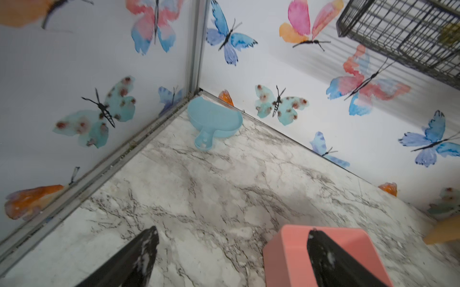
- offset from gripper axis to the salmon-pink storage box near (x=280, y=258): right 2 inches, down 5 inches
